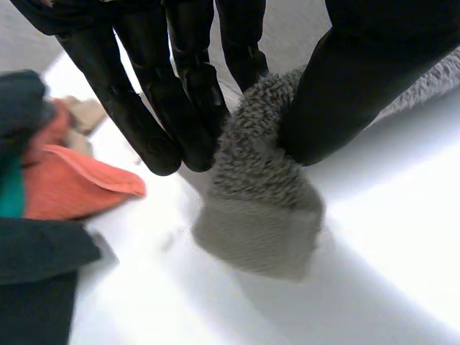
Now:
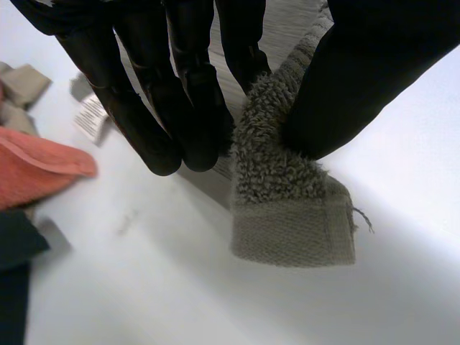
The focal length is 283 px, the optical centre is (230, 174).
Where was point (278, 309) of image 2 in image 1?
[313, 330]
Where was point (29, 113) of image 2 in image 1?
[89, 139]
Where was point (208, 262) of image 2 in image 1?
[246, 281]
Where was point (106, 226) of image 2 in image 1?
[150, 242]
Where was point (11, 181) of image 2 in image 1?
[73, 196]
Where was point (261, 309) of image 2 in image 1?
[296, 329]
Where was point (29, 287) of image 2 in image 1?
[75, 295]
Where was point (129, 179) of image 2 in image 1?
[175, 200]
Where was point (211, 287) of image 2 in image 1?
[248, 305]
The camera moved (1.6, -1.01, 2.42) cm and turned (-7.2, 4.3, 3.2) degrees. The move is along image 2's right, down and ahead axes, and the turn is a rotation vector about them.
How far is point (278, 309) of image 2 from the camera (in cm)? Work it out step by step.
Same point in image 1: (313, 330)
Lens distortion: small
Corrected for the turn = (313, 330) rotated by (7.2, -4.3, -3.2) degrees = (293, 280)
Disparity in y = 280 - 309 = -29 px
Pixels from centre = 280 - 174 = 106 px
Depth = (focal length × move down - pixels from centre × move ahead) / disparity = (283 × (-1.01) - 106 × 2.42) / (-29) = (-285.83 - 256.52) / (-29) = -542.35 / (-29) = 18.7 cm
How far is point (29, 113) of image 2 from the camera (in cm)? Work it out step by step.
Same point in image 1: (89, 139)
Lens distortion: small
Corrected for the turn = (89, 139) rotated by (7.2, -4.3, -3.2) degrees = (55, 109)
Disparity in x = 55 - 29 = 26 px
Pixels from centre = 55 - 230 = -175 px
Depth = (focal length × move right - pixels from centre × move ahead) / disparity = (283 × 1.6 - (-175) × 2.42) / 26 = (452.8 - (-423.5)) / 26 = 876.3 / 26 = 33.7 cm
